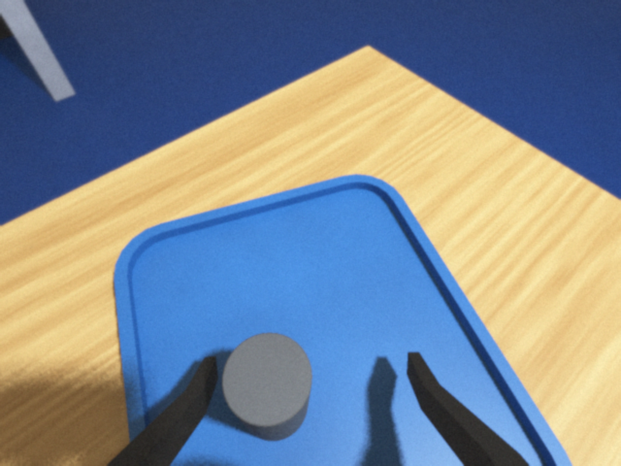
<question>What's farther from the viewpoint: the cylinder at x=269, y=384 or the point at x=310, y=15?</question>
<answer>point at x=310, y=15</answer>
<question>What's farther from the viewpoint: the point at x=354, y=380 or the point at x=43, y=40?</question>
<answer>point at x=43, y=40</answer>
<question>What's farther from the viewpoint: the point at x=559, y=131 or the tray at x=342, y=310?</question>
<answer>point at x=559, y=131</answer>
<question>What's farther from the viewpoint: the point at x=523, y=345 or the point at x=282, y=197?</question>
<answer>point at x=282, y=197</answer>
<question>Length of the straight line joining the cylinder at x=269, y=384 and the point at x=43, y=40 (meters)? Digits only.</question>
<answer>1.767</answer>
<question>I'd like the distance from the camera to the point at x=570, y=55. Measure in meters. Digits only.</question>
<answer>1.890</answer>
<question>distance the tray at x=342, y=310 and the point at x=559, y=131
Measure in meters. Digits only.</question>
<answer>1.758</answer>
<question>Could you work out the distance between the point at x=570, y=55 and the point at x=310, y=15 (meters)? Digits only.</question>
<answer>1.344</answer>
